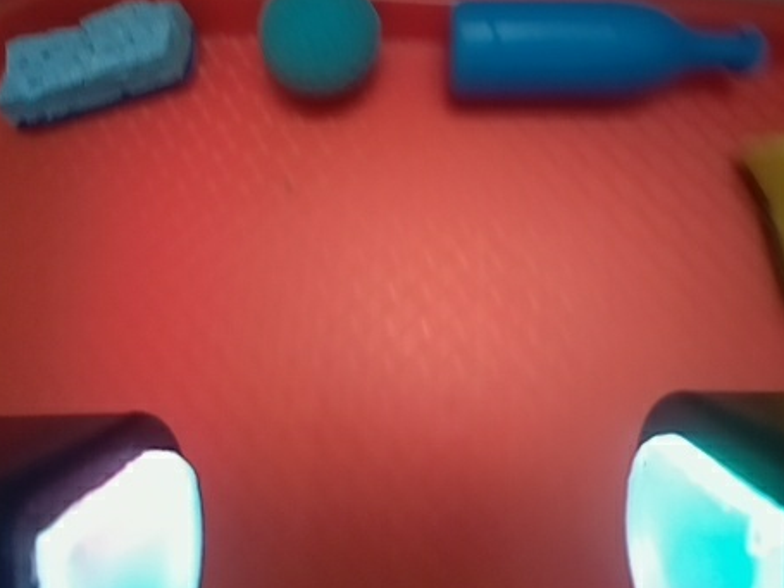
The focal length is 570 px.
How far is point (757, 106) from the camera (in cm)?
20.7
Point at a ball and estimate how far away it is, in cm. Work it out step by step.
Location: (317, 33)
Opposite edges: (261, 36), (379, 36)
Span in pixels = 379 - 261 = 118 px
Physical span ≈ 4.1 cm
Distance = focal length × physical span / span in pixels = 570 × 4.1 / 118 = 19.8 cm
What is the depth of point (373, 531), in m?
0.175
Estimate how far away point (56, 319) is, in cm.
19.2
